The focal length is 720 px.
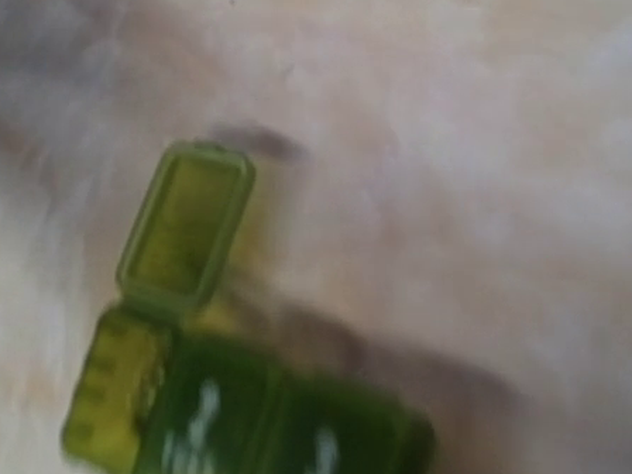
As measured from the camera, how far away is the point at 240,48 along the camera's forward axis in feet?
0.68

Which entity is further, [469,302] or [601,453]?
[469,302]

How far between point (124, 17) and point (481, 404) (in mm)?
175

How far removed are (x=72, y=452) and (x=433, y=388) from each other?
88 millimetres

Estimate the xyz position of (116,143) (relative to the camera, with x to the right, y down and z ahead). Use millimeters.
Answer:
(-63, -29, 222)

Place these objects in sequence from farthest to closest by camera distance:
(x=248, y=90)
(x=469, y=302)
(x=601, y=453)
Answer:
(x=248, y=90), (x=469, y=302), (x=601, y=453)

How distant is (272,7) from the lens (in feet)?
0.68

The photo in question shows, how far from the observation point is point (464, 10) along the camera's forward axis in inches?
6.89

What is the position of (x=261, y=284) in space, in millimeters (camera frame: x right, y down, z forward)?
(-14, 12, 181)

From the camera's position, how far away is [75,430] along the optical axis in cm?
16.9

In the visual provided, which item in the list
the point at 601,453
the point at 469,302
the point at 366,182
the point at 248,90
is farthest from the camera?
the point at 248,90

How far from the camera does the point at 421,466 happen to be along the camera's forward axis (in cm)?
13.8

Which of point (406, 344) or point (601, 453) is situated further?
point (406, 344)

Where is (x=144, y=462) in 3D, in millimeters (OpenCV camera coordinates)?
(-38, 49, 152)

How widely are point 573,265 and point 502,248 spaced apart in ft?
0.05

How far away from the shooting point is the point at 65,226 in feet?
0.73

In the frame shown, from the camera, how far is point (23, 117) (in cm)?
25.1

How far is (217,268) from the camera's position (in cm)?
17.0

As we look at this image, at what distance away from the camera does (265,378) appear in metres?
0.15

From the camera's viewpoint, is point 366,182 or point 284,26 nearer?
point 366,182

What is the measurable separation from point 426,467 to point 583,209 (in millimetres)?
64

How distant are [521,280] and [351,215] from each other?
0.04 metres
